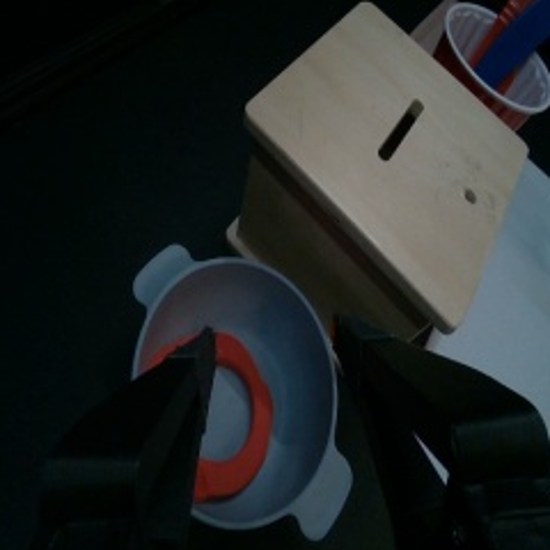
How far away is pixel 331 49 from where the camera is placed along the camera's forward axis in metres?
0.249

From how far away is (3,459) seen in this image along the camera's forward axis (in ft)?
0.705

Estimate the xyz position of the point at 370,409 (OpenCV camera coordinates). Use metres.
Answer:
(0.032, 0.034, 0.120)

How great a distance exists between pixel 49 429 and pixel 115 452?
0.198 metres

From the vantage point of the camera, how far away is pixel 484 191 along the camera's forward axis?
0.234 m

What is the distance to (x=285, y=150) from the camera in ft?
0.690

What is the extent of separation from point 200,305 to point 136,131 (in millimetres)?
155

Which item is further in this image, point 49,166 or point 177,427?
point 49,166

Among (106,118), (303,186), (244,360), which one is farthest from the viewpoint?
(106,118)

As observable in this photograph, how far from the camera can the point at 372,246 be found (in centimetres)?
20.2

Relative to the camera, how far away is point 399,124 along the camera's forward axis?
0.832ft

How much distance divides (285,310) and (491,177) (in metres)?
0.154

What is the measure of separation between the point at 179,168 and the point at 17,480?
20.9 centimetres

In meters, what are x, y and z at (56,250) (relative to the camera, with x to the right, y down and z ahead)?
(-0.166, -0.014, 0.268)

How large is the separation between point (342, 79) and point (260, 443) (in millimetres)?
190

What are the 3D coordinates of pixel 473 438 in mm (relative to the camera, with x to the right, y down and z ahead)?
(40, 25, 72)

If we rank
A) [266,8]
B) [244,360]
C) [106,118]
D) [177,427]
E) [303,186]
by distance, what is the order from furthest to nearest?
[266,8]
[106,118]
[244,360]
[303,186]
[177,427]

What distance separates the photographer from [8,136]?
293 millimetres

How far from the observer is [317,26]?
0.428 metres

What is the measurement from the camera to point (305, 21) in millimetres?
426

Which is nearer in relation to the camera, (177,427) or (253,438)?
(177,427)

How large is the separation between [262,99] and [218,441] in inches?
6.63

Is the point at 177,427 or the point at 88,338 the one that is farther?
the point at 88,338
